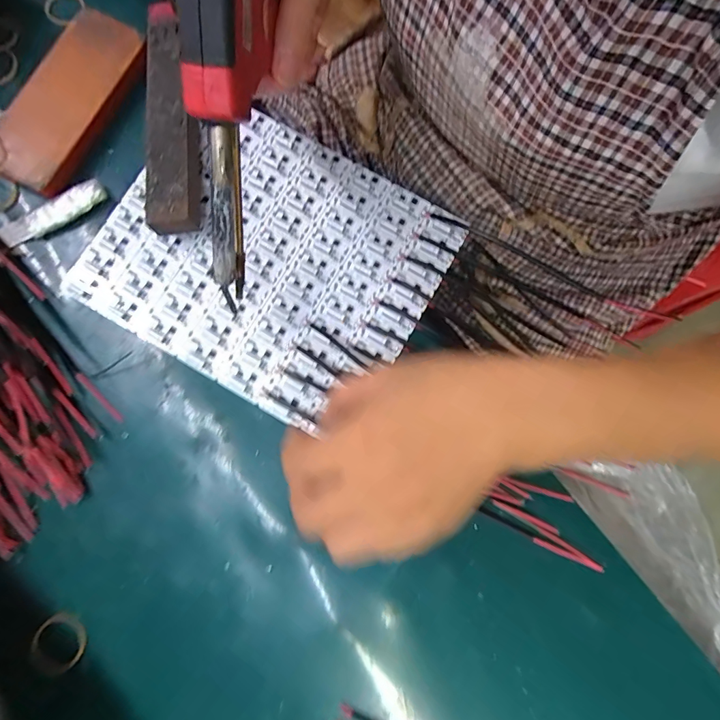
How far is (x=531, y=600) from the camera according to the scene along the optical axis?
283mm

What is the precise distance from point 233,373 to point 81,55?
0.879ft

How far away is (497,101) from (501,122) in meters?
0.011

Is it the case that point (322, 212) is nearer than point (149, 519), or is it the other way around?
point (149, 519)

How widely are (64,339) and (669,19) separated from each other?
38.8 cm

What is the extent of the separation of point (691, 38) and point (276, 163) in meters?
0.259

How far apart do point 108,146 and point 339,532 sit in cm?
33.8

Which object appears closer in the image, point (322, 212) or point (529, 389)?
point (529, 389)

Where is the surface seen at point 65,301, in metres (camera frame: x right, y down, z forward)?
(-0.218, -0.044, 0.313)

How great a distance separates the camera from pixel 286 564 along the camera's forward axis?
0.285 meters

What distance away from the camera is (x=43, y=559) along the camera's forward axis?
0.285 m

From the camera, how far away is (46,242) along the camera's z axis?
32.0 cm

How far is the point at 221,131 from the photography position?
22.2 centimetres

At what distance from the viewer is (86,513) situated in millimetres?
288

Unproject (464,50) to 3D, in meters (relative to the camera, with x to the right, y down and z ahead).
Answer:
(0.059, -0.174, 0.237)

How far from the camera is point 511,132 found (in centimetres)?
24.4

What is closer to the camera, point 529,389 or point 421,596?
point 529,389

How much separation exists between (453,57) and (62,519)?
389 millimetres

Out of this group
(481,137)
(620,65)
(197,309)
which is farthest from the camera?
(197,309)

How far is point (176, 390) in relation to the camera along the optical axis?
0.304 metres

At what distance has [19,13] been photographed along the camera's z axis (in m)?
0.354

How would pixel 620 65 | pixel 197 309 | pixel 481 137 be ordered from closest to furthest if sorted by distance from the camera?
pixel 620 65
pixel 481 137
pixel 197 309

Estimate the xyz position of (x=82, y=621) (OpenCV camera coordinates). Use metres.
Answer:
(-0.186, 0.175, 0.280)
